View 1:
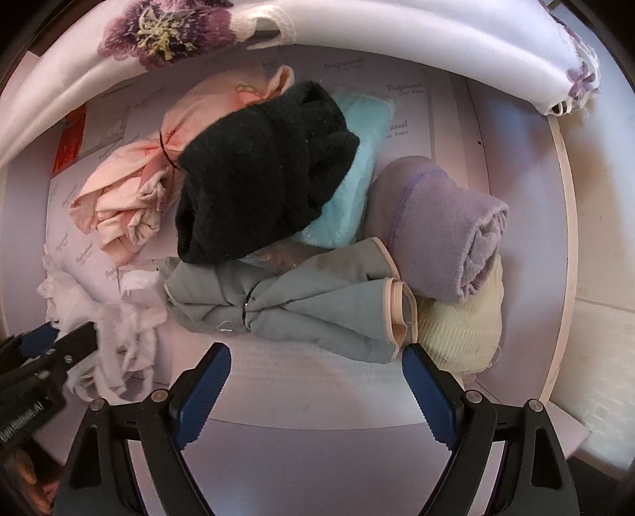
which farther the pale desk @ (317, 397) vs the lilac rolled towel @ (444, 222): the pale desk
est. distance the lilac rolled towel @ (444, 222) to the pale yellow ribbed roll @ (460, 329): 85 millimetres
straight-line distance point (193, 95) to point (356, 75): 173 millimetres
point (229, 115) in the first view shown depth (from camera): 75 millimetres
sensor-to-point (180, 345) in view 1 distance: 202 millimetres
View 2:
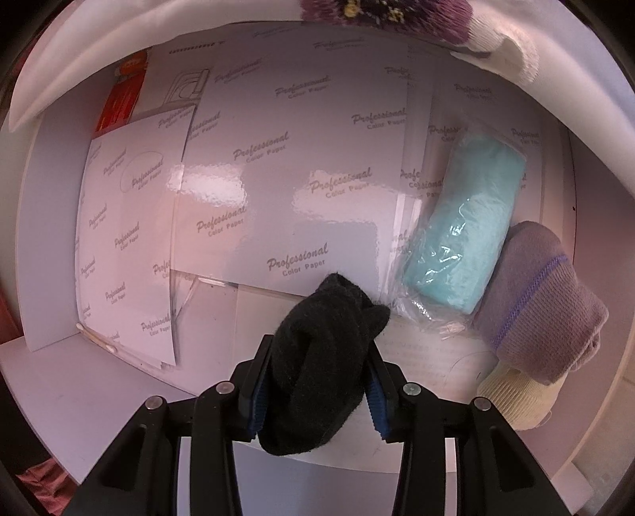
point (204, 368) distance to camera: 200 millimetres
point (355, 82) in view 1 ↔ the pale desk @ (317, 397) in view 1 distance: 317 millimetres
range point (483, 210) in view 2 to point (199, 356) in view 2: 262 millimetres
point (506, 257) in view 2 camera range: 136 millimetres
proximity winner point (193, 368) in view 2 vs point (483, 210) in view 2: point (483, 210) in view 2
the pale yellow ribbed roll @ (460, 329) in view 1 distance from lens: 151 millimetres
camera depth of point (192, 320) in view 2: 197 millimetres
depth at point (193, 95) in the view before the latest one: 126 millimetres
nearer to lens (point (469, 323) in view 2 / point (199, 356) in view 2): point (469, 323) in view 2
